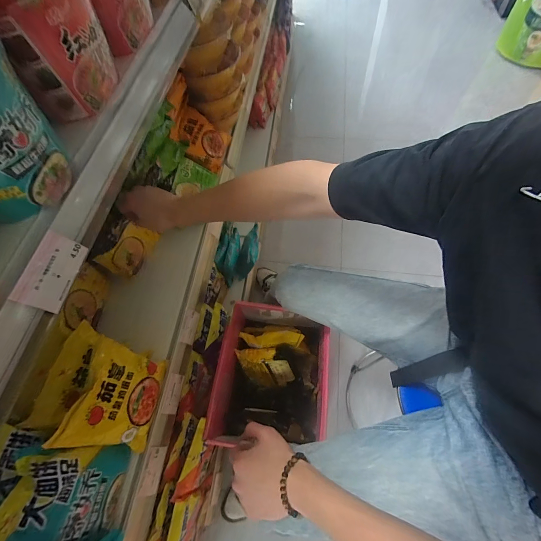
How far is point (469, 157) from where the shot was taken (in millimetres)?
232

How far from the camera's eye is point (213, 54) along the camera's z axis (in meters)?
0.657

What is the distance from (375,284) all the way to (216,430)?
0.446m

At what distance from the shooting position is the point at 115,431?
41.7 centimetres

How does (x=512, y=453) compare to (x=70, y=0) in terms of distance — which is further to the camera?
(x=512, y=453)

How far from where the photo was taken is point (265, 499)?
0.377 metres

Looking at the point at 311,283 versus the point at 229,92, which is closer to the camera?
the point at 311,283

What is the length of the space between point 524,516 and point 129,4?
0.812 metres

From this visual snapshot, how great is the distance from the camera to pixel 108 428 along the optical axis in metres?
0.408

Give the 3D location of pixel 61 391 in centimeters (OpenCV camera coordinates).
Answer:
(-30.3, 17.6, 40.9)

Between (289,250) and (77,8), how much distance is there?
1.019m

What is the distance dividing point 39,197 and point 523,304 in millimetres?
454

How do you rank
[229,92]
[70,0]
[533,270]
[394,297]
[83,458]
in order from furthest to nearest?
[229,92] > [394,297] > [83,458] > [70,0] > [533,270]

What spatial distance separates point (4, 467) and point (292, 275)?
1.637 ft

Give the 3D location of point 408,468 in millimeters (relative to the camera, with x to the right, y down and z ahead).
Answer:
(194, 279, 391)

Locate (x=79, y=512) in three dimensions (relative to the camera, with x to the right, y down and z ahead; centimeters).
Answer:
(-25.1, 31.8, 37.0)

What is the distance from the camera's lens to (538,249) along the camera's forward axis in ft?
0.720

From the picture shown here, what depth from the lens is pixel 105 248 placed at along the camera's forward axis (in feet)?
1.754

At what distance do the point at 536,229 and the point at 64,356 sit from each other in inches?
22.51

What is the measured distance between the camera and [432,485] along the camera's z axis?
0.371 m

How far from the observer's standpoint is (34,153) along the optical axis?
0.769ft

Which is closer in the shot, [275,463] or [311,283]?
[275,463]

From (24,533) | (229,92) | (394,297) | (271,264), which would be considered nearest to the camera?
(24,533)
